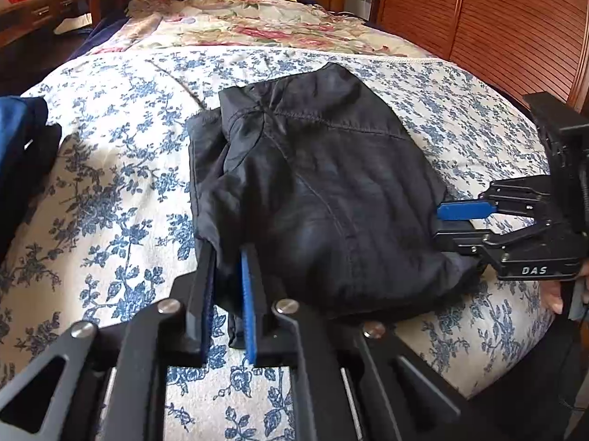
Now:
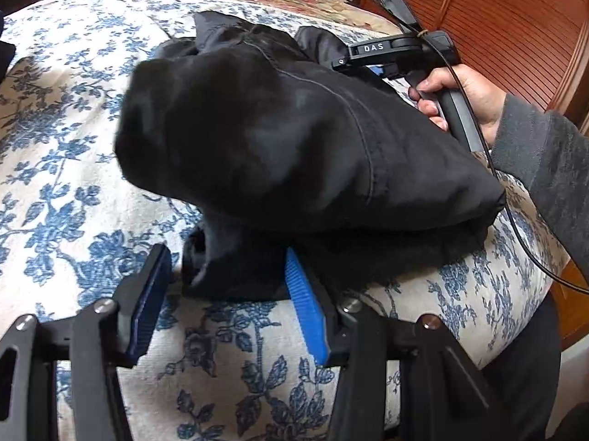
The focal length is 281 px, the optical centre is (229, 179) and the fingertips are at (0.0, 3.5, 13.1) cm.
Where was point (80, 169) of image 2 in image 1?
[144, 253]
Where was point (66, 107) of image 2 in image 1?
[120, 189]
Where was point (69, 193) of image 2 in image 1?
[139, 275]
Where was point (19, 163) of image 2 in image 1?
[91, 247]
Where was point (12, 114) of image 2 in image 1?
[73, 197]
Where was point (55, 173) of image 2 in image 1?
[124, 257]
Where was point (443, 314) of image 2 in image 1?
[433, 347]
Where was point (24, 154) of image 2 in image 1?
[93, 239]
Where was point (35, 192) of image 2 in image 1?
[111, 274]
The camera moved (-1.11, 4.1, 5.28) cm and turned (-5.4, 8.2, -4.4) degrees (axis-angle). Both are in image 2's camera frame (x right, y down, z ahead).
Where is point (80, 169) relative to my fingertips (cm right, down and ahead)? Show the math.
Match in image 1: (144, 253)
Lens distortion: too large to triangulate
Depth ≈ 16.3 cm
Right of the camera ≈ -9.6 cm
Down from the camera ≈ -0.6 cm
From the fingertips = (right, down, depth) - fingertips = (-9.6, -0.6, 16.3) - (0.0, 3.5, 13.1) = (-9.6, -4.1, 3.2) cm
If I closed now, would that point be between the fingertips? no
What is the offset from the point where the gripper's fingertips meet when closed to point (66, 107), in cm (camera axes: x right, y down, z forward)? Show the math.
Match in image 1: (120, 189)
Lens distortion: too large to triangulate
Depth ≈ 21.9 cm
Right of the camera ≈ -14.9 cm
Down from the camera ≈ -6.6 cm
From the fingertips = (right, down, depth) - fingertips = (-14.9, -6.6, 21.9) - (0.0, 3.5, 13.1) = (-14.9, -10.1, 8.8) cm
If I closed now, would that point be between the fingertips? no
